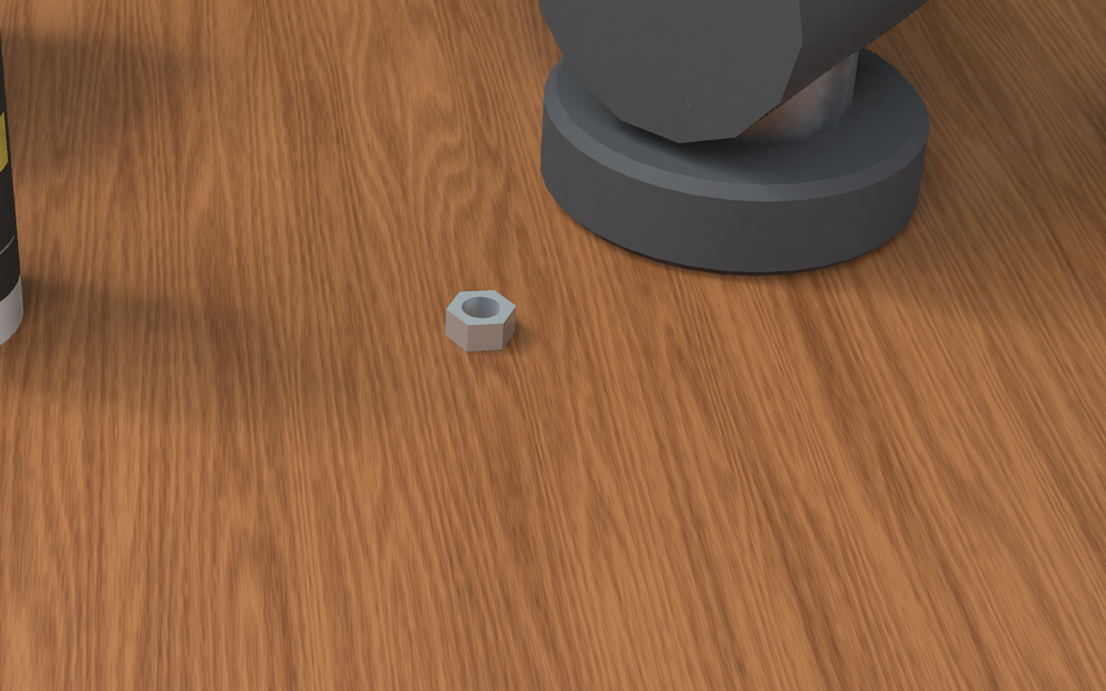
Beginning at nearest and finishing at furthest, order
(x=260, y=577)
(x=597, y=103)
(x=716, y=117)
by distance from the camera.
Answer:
(x=260, y=577)
(x=716, y=117)
(x=597, y=103)

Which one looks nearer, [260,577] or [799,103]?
[260,577]

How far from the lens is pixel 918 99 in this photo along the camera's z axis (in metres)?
0.829

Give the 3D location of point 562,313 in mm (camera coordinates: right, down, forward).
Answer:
(3, -10, 767)

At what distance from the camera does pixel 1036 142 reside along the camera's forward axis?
2.886 feet

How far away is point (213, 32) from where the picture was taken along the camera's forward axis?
919mm

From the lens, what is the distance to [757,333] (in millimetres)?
763

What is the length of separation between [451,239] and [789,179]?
11.5 centimetres

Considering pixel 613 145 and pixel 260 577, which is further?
pixel 613 145

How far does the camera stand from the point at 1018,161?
2.846 feet

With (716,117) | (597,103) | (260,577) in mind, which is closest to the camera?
(260,577)

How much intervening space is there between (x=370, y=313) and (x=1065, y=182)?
265 mm

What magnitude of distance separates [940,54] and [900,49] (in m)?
0.016

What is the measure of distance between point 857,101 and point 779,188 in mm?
69

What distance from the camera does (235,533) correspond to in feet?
2.182

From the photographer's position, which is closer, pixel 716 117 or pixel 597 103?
pixel 716 117

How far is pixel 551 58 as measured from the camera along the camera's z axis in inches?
36.05

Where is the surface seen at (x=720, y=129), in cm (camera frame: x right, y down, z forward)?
(5.4, -6.9, 76.5)

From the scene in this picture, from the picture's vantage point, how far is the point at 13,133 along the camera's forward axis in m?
0.845

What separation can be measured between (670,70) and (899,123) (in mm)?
93

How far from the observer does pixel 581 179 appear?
798 millimetres

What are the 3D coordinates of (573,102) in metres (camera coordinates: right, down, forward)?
(0.007, -0.083, 0.813)

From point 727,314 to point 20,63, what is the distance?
29.7 cm
